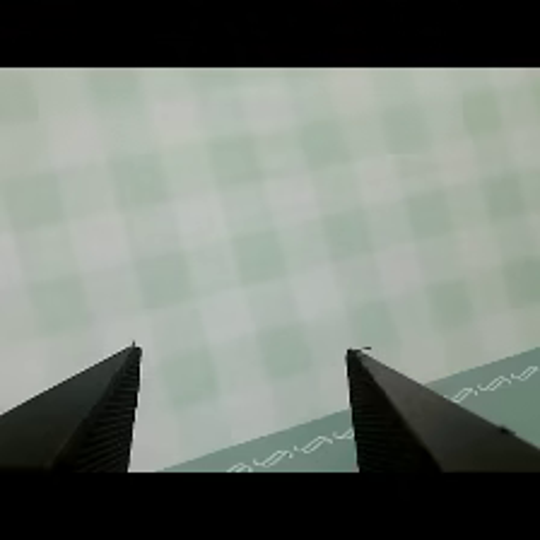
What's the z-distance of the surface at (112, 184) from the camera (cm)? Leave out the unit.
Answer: 43.6
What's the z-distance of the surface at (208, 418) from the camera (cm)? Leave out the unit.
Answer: 43.9
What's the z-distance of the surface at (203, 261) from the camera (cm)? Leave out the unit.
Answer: 44.9
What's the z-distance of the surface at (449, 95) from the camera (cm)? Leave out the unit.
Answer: 51.3
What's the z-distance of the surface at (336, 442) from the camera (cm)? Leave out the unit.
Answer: 46.2
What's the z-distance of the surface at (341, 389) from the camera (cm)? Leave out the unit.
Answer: 46.8
